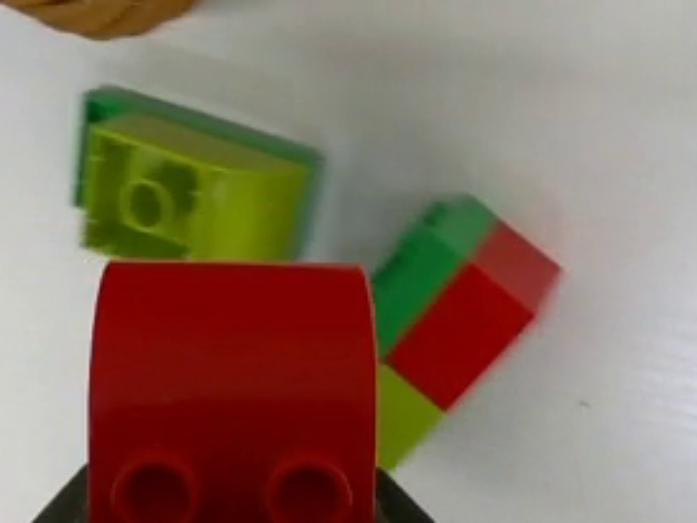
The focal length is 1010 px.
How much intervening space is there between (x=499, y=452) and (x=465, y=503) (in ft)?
0.06

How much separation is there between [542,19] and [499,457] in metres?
0.11

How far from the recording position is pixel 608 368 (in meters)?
0.24

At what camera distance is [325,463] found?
0.345ft

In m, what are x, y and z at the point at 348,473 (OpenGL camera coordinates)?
(0.000, -0.023, -0.108)

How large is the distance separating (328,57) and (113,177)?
0.190ft

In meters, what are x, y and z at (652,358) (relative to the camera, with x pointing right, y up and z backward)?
(0.069, -0.022, -0.235)

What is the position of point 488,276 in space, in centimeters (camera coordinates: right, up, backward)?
(2.8, -0.3, -21.0)

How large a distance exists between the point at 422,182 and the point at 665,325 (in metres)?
0.06

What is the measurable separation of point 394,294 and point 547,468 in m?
0.07

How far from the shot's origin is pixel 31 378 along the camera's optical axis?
30.5 centimetres

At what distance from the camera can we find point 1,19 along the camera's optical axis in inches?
10.53

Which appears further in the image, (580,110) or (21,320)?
(21,320)

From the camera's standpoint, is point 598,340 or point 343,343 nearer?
point 343,343

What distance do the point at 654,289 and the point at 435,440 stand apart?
68 mm

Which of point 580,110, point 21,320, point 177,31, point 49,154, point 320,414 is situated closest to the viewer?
point 320,414

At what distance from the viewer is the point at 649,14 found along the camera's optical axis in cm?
21.3

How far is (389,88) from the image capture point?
0.777ft

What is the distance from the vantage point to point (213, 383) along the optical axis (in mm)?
107

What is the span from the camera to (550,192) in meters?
0.23

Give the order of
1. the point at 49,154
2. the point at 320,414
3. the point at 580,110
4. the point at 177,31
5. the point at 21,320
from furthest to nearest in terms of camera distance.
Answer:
the point at 21,320, the point at 49,154, the point at 177,31, the point at 580,110, the point at 320,414

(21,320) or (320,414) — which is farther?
(21,320)

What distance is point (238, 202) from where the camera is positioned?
0.743 ft
